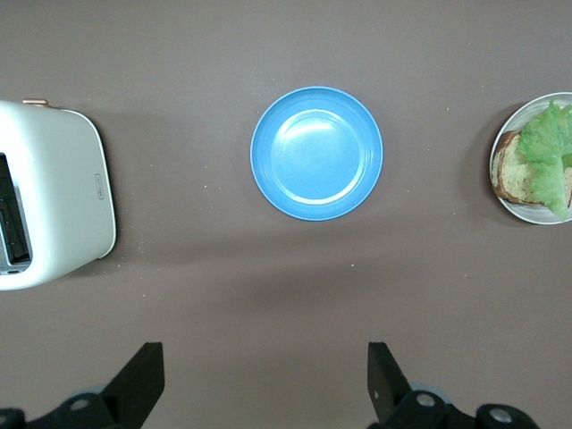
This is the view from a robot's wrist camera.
- How far must the end effector travel sideways and vertically to aim directly at the blue plate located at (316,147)? Reply in plain English.
- Aligning the claw with the blue plate in the gripper's frame takes 5.3 cm to the right and 13.8 cm up.
- Where is the toaster relative to my fingertips, in my own frame? Reply in plain English.
- Reaching the toaster means the fingers travel 26.9 cm to the left, 5.8 cm up and 25.4 cm forward.
- What is the depth gap between the gripper fingertips and the blue plate, along the approach direction only? Reply in plain English.
- Moving straight along its axis, the tool tip reaches the level of the blue plate after 38.1 cm.
